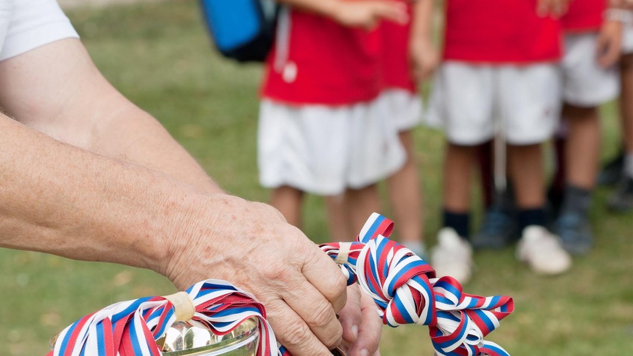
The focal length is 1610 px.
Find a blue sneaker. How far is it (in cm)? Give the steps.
Position in the image: (574, 232)
Opposite edges: (562, 213), (586, 252)
Apparent size = sqrt((586 - 562)^2 + (252 - 213)^2) = 46 px
True size ≈ 12.4 cm
Depth = focal length * true size / apparent size = 1610 * 12.4 / 46 = 434.0 cm
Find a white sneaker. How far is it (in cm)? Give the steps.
Position in the image: (543, 251)
Opposite edges: (522, 236), (567, 269)
Apparent size = sqrt((567 - 522)^2 + (269 - 236)^2) = 56 px
True size ≈ 14.6 cm
Depth = focal length * true size / apparent size = 1610 * 14.6 / 56 = 419.8 cm
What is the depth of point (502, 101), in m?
4.06
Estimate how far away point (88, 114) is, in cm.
163.8
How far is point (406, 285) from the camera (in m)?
1.27
